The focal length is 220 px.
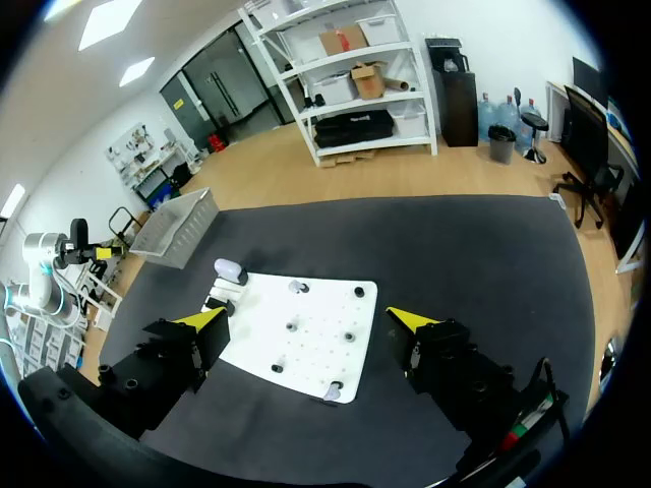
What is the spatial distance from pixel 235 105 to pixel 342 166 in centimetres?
321.4

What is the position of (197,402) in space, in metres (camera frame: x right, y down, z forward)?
(-0.185, 0.267, 0.232)

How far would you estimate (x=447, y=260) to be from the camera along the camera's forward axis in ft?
0.830

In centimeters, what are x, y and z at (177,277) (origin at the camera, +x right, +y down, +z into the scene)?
(-34.9, 10.3, 47.1)

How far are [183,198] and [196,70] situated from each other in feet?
14.410

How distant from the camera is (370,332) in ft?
0.770

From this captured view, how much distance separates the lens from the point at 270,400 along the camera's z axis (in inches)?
8.47

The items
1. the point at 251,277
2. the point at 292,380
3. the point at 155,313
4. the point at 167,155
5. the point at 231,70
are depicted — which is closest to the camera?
the point at 292,380

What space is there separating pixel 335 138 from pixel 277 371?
6.589 feet

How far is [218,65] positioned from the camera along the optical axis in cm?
283.8

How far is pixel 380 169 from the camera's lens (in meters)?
1.705

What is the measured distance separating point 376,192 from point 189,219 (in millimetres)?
1339

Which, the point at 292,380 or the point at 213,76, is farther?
the point at 213,76

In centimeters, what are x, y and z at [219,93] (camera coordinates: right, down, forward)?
(-190.6, -293.5, 335.8)

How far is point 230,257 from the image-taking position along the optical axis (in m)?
0.434

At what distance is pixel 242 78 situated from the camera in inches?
122.29

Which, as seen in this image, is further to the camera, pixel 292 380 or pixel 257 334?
pixel 257 334

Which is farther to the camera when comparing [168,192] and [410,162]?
[168,192]

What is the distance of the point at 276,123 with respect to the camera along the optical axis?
12.376ft

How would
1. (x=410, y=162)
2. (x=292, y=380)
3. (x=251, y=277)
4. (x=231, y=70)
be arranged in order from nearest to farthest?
(x=292, y=380)
(x=251, y=277)
(x=410, y=162)
(x=231, y=70)

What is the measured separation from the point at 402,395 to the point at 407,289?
136mm

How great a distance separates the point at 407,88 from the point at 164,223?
185.0 centimetres

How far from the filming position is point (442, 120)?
1.566 m
